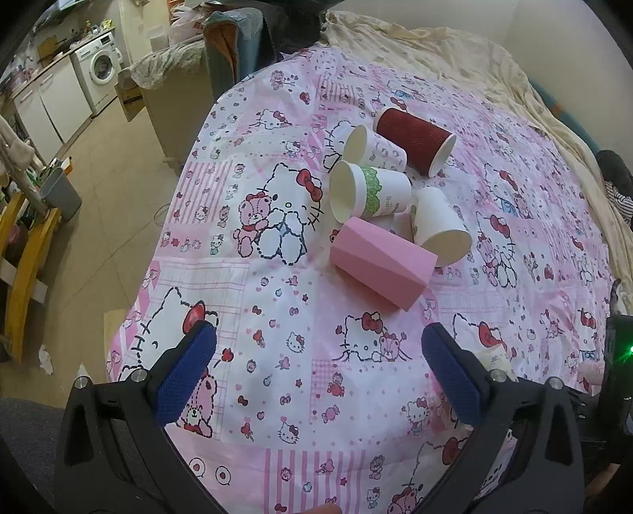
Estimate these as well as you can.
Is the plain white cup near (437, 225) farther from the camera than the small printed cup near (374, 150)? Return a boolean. false
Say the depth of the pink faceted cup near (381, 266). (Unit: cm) about 21.4cm
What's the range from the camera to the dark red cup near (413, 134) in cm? about 32.3cm
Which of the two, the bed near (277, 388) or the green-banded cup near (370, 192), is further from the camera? the green-banded cup
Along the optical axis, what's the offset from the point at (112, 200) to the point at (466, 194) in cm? about -49.2cm
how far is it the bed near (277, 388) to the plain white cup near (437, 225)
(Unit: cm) about 22.0cm
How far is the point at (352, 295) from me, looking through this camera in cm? about 24.7cm
